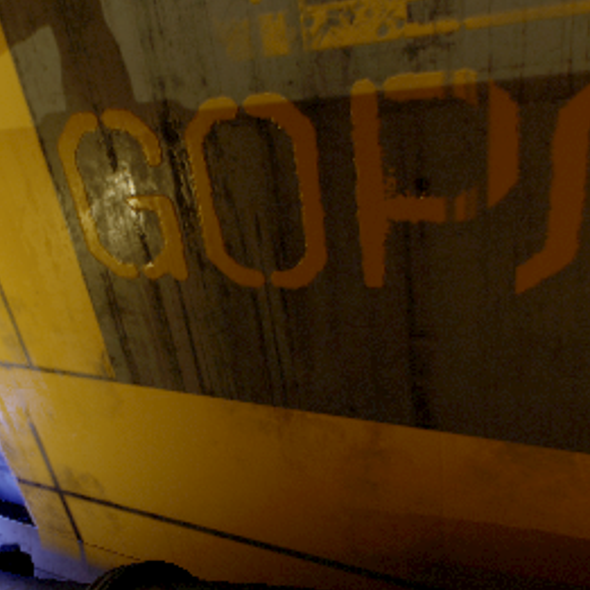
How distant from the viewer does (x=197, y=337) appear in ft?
11.5

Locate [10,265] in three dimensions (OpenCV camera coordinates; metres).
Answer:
(-1.55, -0.15, 3.81)

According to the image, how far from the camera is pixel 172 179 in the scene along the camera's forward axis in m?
3.12

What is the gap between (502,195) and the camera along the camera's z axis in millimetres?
2629

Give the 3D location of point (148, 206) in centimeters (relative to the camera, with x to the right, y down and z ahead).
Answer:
(-67, -37, 324)

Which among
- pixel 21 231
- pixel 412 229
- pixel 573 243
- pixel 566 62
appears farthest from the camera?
pixel 21 231

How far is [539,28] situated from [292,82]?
2.59 feet

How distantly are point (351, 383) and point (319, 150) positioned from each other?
1.02m

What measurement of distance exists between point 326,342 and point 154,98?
122 cm

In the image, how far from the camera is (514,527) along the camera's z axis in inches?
128

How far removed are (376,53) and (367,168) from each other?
1.25ft

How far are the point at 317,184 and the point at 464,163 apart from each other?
0.53 m

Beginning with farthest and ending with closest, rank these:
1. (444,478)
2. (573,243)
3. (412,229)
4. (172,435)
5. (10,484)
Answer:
(10,484), (172,435), (444,478), (412,229), (573,243)

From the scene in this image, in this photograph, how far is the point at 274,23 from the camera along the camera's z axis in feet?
8.73

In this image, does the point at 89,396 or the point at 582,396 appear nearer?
the point at 582,396

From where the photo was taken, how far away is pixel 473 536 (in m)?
3.38

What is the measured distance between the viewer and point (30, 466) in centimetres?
473

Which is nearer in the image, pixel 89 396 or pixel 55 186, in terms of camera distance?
pixel 55 186

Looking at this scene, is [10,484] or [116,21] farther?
[10,484]

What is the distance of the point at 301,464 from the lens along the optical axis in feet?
11.9

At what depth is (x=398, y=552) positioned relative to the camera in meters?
3.63

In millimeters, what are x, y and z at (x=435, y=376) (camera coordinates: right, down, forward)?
(551, 355, 3060)

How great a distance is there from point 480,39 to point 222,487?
2555mm
